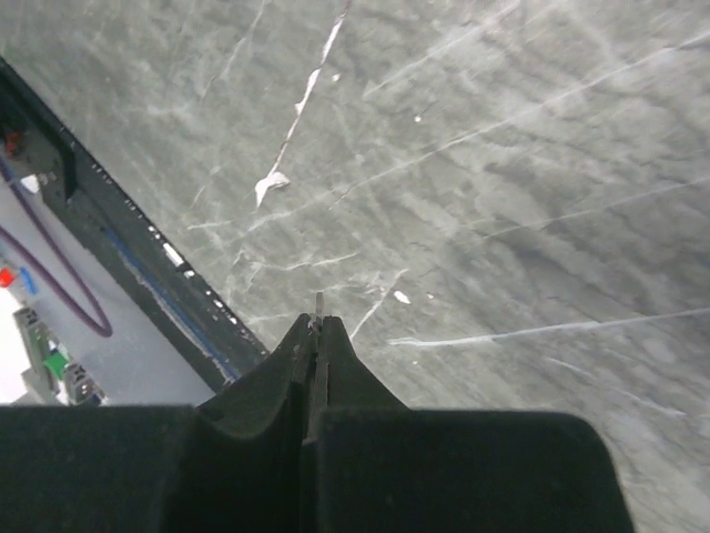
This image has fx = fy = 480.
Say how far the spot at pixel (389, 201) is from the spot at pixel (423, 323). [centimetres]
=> roughly 5.9 centimetres
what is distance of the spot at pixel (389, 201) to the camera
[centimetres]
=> roughly 19.4 centimetres
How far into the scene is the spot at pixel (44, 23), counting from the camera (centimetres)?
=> roughly 28.6 centimetres
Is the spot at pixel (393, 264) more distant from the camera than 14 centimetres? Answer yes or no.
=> yes
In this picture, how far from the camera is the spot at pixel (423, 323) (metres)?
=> roughly 0.218 metres
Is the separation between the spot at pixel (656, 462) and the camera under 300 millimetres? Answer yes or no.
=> yes
